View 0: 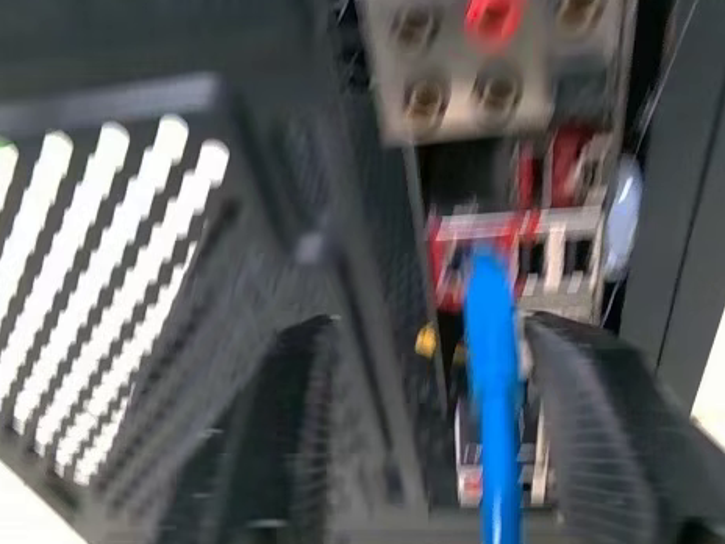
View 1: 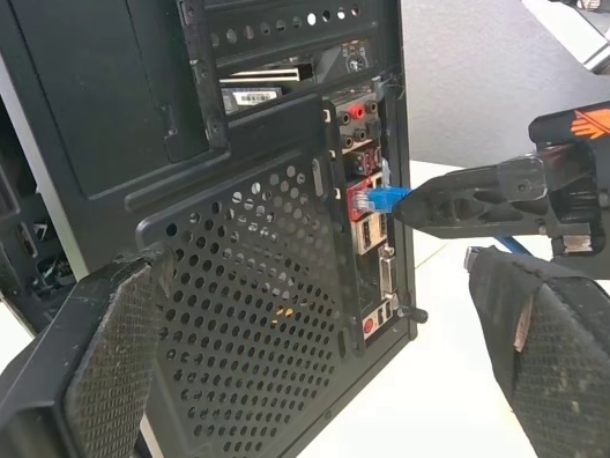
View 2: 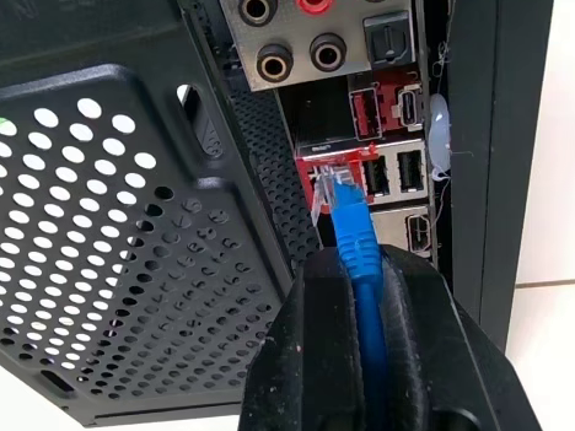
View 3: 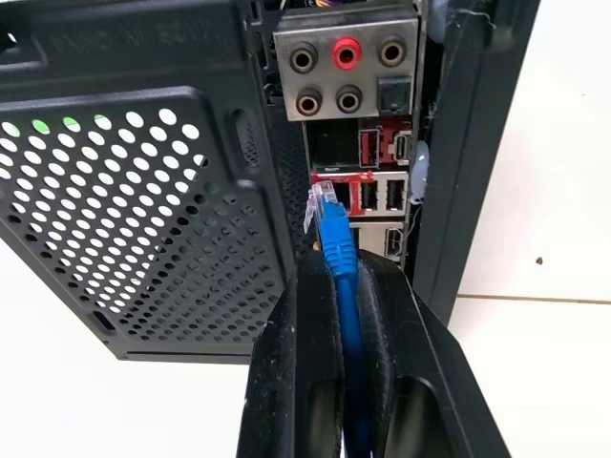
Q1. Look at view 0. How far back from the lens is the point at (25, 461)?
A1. 0.180m from the camera.

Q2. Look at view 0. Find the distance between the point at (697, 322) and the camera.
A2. 0.129m, roughly.

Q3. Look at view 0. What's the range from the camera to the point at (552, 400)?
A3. 0.085m or so.

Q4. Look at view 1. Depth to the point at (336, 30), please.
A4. 0.212m from the camera.

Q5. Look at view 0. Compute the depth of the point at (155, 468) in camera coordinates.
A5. About 0.183m.

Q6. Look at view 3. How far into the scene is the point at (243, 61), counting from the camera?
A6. Close to 0.103m.

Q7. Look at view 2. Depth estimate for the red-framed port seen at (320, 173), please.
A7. I'd say 0.124m.

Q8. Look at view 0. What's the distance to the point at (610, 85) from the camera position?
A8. It's 0.097m away.

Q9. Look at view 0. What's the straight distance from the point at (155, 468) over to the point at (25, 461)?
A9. Roughly 0.037m.

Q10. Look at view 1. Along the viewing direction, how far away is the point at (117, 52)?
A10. 0.141m or so.

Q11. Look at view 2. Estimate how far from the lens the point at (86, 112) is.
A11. 0.109m from the camera.

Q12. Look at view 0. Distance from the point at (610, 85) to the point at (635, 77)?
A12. approx 0.004m

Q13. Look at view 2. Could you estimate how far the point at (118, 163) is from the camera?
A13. Depth: 0.120m.

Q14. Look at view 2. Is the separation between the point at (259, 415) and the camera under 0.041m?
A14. no

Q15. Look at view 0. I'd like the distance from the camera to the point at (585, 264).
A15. 0.121m or so.

